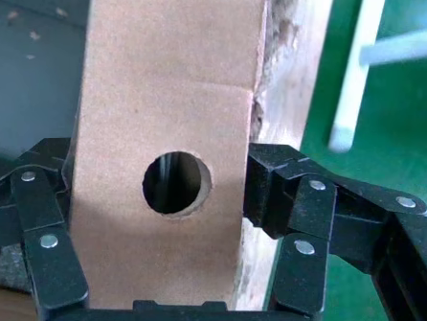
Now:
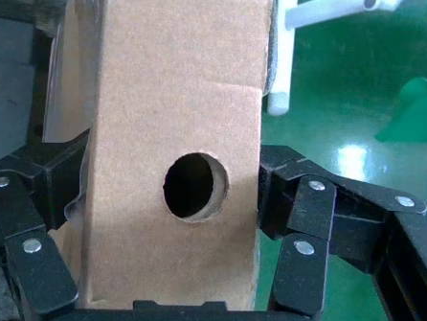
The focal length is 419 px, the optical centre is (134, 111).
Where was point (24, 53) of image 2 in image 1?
hidden
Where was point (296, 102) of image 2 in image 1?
[361, 141]
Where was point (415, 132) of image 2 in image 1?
out of view
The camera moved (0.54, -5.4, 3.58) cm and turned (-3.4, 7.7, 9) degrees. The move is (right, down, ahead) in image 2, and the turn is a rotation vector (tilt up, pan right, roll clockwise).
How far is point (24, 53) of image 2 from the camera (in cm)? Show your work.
Same point in image 1: hidden, so can't triangulate
Depth by eye ≈ 42.2 cm
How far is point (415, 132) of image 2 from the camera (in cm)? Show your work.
Same point in image 1: out of view, so can't triangulate
Depth by eye ≈ 71.7 cm
